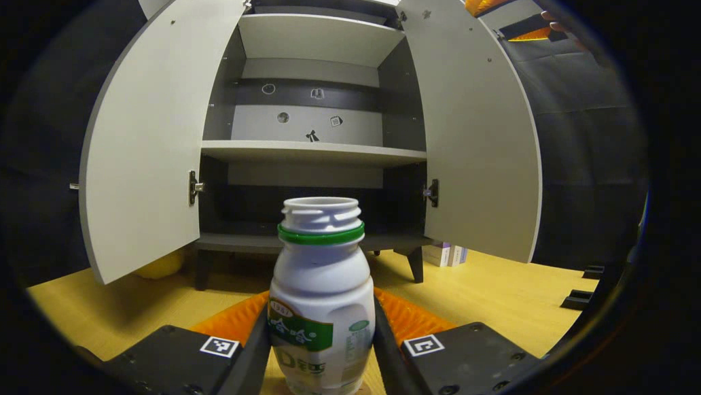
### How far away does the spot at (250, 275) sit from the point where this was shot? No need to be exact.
About 48cm from the camera.

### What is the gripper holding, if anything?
A white plastic bottle

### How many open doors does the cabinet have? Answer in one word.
Two

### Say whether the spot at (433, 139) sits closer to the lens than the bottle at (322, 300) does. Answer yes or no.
no

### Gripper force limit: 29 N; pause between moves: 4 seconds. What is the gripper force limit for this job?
29 N

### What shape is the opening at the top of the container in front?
The opening is round.

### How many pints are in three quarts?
Six pints

